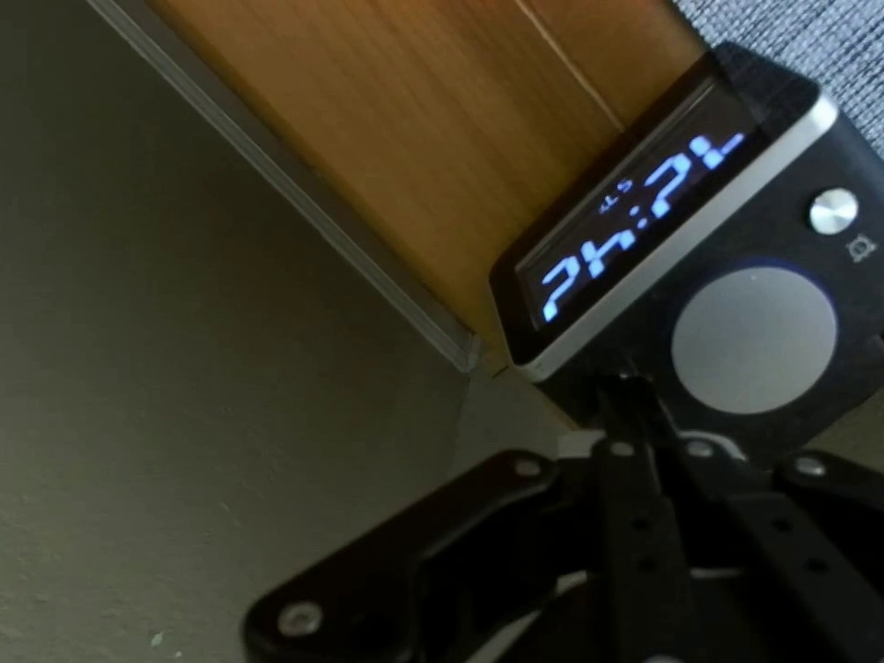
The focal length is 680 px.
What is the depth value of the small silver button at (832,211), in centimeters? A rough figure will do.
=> About 15 cm.
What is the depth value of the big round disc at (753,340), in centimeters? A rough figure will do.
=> About 17 cm.
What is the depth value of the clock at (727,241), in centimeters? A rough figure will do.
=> About 16 cm.
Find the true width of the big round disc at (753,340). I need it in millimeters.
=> About 39 mm.
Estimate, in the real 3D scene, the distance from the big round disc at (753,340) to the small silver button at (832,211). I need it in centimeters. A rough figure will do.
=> About 3 cm.
